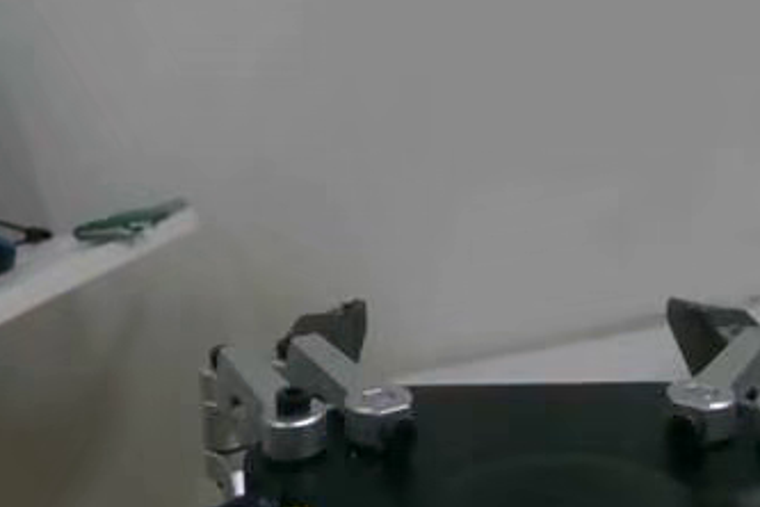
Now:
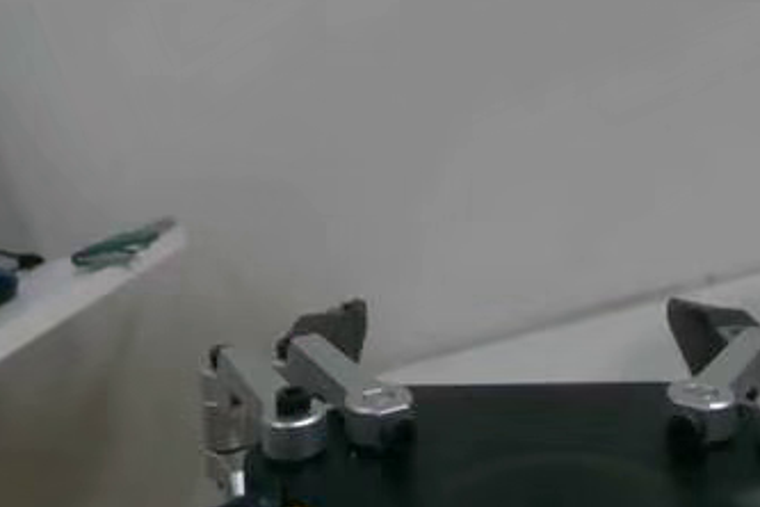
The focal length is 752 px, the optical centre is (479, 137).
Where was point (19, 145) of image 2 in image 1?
[36, 116]
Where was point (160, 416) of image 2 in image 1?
[162, 408]
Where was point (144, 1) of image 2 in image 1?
out of view
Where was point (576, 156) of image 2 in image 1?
[615, 159]
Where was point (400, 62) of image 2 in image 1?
[434, 49]
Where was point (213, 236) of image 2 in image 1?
[228, 222]
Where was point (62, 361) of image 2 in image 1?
[66, 344]
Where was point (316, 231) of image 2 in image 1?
[335, 224]
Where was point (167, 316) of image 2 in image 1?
[176, 303]
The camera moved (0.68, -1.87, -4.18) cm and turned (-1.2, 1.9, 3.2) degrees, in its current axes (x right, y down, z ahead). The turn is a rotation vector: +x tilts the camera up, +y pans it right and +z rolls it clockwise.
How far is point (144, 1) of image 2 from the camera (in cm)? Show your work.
Same point in image 1: out of view, so can't triangulate
Depth ≈ 74.9 cm
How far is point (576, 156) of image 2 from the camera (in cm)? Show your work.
Same point in image 1: (615, 159)
Lens distortion: small
Without the rotation = (615, 159) rotated by (1.2, -1.9, -3.2) degrees = (590, 136)
Parallax in y = 136 - 156 = -20 px
Pixels from centre = 136 - 137 = -1 px
Depth = (focal length · move down - pixels from centre · move ahead) / parallax = (752 · (-1.87) - (-1) · (-4.18)) / (-20) = (-1406.24 - 4.18) / (-20) = -1410.42 / (-20) = 70.5 cm
